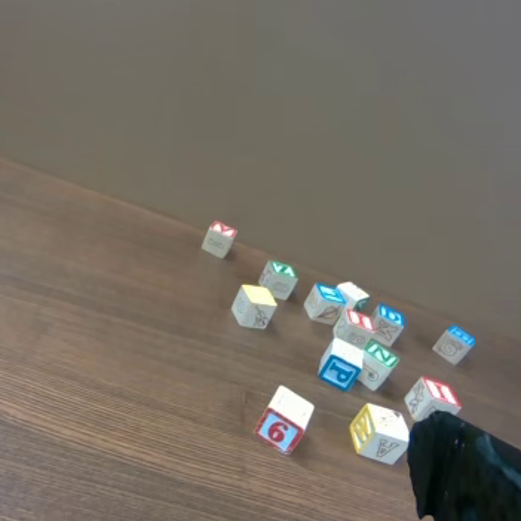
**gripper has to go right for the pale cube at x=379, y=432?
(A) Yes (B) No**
A

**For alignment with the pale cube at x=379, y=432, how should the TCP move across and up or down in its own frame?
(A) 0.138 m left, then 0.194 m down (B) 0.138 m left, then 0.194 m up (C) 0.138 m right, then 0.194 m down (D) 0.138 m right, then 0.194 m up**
C

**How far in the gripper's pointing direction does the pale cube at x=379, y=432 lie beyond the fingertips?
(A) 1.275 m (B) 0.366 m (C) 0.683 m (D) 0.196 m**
D

